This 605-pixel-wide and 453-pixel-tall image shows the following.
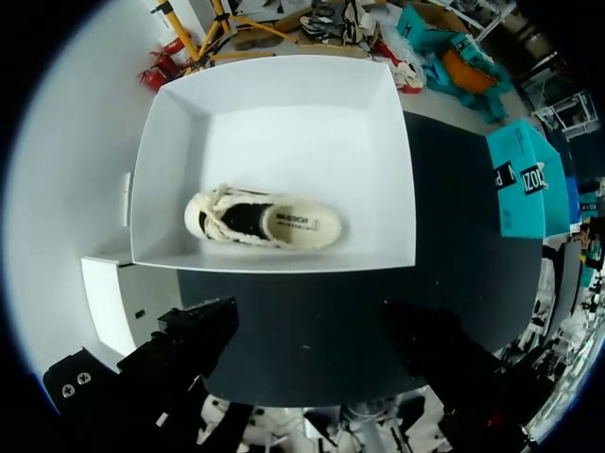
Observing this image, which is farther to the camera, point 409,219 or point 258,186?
point 258,186

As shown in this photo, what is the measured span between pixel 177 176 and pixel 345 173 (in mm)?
318

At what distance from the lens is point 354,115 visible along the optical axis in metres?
0.341

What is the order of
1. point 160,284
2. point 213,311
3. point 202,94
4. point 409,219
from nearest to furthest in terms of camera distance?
point 213,311 → point 409,219 → point 202,94 → point 160,284

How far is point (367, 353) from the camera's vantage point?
1.137 ft

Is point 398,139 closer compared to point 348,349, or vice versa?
point 398,139

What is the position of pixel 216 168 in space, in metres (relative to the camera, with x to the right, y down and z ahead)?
(-0.173, -0.121, 0.339)

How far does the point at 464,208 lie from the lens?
13.66 inches

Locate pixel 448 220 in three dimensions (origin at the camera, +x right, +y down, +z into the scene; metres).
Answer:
(0.296, -0.025, 0.347)

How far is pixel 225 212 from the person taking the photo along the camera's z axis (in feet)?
0.921

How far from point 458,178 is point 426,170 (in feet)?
0.321

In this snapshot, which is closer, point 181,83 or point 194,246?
point 181,83

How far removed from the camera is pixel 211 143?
0.338 m

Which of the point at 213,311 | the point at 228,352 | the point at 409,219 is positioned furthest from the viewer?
the point at 228,352

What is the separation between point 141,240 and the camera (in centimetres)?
22.8

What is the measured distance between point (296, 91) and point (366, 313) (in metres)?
0.431

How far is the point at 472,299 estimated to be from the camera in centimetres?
34.8

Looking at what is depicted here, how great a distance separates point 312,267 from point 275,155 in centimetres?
22.4

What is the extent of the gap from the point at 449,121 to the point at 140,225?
5.861ft

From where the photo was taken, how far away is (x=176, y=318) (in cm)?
6.2

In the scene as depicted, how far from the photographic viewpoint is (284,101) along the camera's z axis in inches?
12.74

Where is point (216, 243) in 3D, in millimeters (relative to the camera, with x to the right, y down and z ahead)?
(-169, 22, 339)

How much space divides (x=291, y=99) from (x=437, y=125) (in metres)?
0.334
